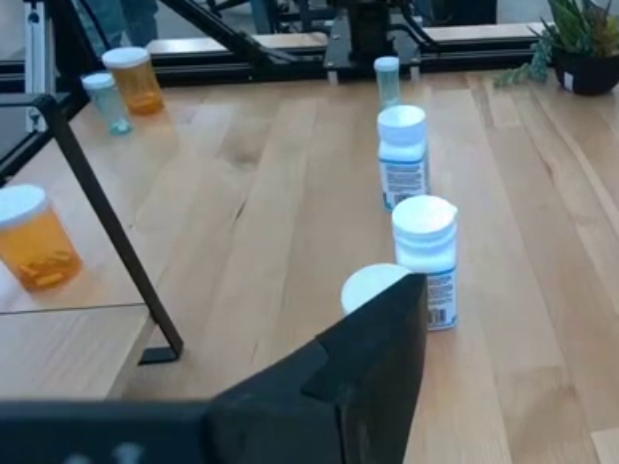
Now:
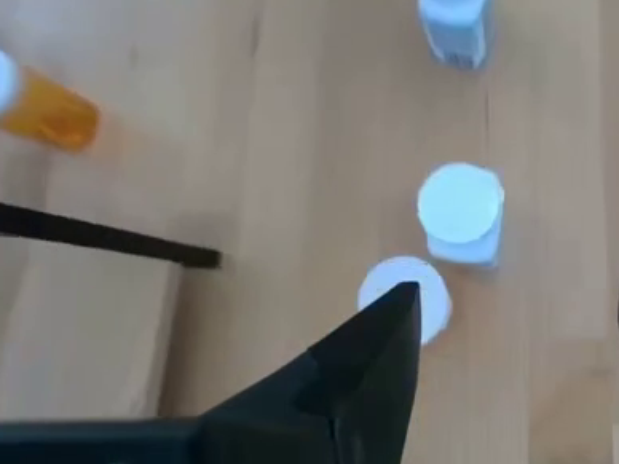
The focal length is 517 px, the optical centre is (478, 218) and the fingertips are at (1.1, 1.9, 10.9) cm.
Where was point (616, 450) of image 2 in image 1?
[600, 453]
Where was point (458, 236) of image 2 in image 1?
[427, 230]
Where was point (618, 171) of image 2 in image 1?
[539, 258]
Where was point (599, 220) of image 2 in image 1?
[533, 288]
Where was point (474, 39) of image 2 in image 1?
[418, 176]
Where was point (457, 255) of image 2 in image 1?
[427, 258]
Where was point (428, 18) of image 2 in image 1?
[385, 159]
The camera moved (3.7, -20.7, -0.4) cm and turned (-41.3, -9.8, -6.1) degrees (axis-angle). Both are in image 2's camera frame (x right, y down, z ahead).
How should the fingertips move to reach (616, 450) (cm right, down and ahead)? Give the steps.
Match in image 1: (600, 453)
Lens distortion: small
Corrected for the turn = (600, 453) rotated by (41.3, 9.8, 6.1) degrees = (686, 80)
Shift in y = 80 − 450 = -370 px
Pixels from centre = 80 − 218 = -138 px
Depth = (focal length × move down − pixels from centre × move ahead) / shift = (517 × (-20.7) − (-138) × (-0.4)) / (-370) = (-10701.9 − 55.2) / (-370) = -10757.1 / (-370) = 29.1 cm
Right of the camera = (x − centre x) × depth / focal length = (616 − 478) × 29.1 / 517 = 7.8 cm
Down from the camera = (y − centre y) × depth / focal length = (450 − 218) × 29.1 / 517 = 13.1 cm
From the fingertips = (right, down, depth) − fingertips = (7.8, 13.1, 29.1) − (1.1, 1.9, 10.9) = (6.7, 11.2, 18.2) cm
Between the fingers? no
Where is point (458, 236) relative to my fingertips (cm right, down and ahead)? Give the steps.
Match in image 1: (427, 230)
Lens distortion: small
Corrected for the turn = (427, 230) rotated by (41.3, 9.8, 6.1) degrees = (542, -218)
Shift in y = -218 − 236 = -454 px
Pixels from centre = -218 − 218 = -436 px
Depth = (focal length × move down − pixels from centre × move ahead) / shift = (517 × (-20.7) − (-436) × (-0.4)) / (-454) = (-10701.9 − 174.4) / (-454) = -10876.3 / (-454) = 24.0 cm
Right of the camera = (x − centre x) × depth / focal length = (458 − 478) × 24.0 / 517 = -0.9 cm
Down from the camera = (y − centre y) × depth / focal length = (236 − 218) × 24.0 / 517 = 0.8 cm
From the fingertips = (right, down, depth) − fingertips = (-0.9, 0.8, 24.0) − (1.1, 1.9, 10.9) = (-2.0, -1.1, 13.1) cm
Between the fingers? no
